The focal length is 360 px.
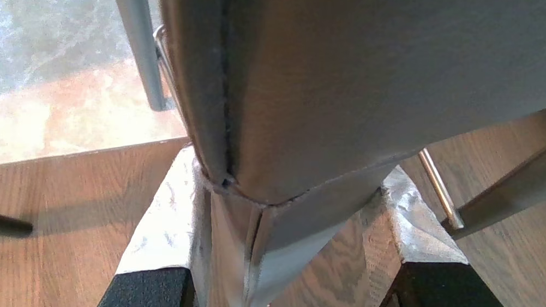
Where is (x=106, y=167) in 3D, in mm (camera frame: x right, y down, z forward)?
(-293, 25, 602)

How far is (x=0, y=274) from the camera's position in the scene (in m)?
0.503

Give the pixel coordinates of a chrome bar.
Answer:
(139, 37)

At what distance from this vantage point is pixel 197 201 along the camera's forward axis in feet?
0.297

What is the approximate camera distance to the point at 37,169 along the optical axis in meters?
0.583

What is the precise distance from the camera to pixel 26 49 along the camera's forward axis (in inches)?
26.77

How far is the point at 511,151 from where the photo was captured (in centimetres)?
75.1

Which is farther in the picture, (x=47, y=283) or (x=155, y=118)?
(x=155, y=118)

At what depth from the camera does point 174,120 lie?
0.660 m

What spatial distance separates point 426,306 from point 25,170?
2.248 ft

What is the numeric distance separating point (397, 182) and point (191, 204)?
0.057m

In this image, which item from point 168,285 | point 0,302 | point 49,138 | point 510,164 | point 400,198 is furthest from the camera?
point 510,164

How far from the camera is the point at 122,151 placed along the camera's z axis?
0.619m

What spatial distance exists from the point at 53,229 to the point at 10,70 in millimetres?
344

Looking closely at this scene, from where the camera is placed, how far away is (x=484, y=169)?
72.5 cm

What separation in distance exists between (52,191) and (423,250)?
63.9 centimetres

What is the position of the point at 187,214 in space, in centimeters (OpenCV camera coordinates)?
(-2.1, 1.5, 8.5)

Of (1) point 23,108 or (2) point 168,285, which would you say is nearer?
(2) point 168,285
